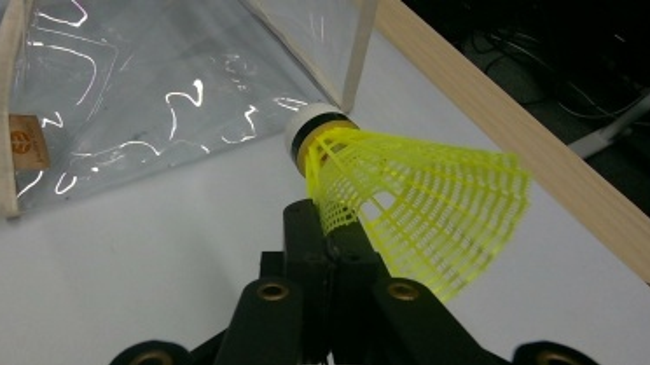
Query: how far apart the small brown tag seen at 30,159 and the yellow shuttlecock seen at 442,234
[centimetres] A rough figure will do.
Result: It comes to 22 cm.
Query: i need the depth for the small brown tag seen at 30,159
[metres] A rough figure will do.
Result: 0.22 m from the camera.
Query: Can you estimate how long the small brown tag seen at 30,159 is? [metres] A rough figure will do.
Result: Roughly 0.03 m.
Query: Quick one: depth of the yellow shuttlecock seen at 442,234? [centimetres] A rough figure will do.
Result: It's about 11 cm away.
